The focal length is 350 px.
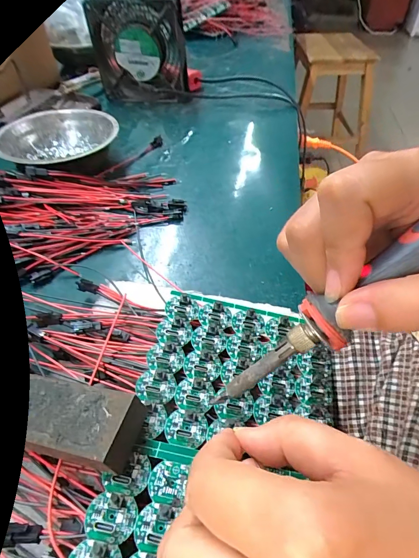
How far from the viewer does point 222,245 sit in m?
0.32

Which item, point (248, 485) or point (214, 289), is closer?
point (248, 485)

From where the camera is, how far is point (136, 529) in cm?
14.7

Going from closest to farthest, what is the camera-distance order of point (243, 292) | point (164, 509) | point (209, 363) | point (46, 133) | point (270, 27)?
point (164, 509)
point (209, 363)
point (243, 292)
point (46, 133)
point (270, 27)

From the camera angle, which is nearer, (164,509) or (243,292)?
(164,509)

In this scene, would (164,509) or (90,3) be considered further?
(90,3)

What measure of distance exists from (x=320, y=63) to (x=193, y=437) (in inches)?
61.71

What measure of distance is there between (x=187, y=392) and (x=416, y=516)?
12.2cm

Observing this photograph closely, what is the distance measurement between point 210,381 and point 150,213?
0.664ft

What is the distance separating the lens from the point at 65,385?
176 mm

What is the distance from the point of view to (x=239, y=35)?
0.78 metres

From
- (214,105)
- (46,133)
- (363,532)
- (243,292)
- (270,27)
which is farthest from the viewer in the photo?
(270,27)

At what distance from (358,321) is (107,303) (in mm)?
180

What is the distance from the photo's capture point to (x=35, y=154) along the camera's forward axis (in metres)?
0.42

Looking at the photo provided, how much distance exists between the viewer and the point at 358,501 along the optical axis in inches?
3.65

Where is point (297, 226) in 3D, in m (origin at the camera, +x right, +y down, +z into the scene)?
(0.039, -0.023, 0.155)

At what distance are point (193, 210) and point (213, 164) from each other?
9.4cm

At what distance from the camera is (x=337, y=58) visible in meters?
1.41

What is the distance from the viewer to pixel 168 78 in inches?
21.20

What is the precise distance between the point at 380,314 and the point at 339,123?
2.06m

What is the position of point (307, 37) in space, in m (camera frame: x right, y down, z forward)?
(0.404, -0.991, 1.510)

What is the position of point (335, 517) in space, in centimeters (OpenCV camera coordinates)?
(3.2, 6.1, 8.6)

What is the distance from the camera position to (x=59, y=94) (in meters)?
0.51
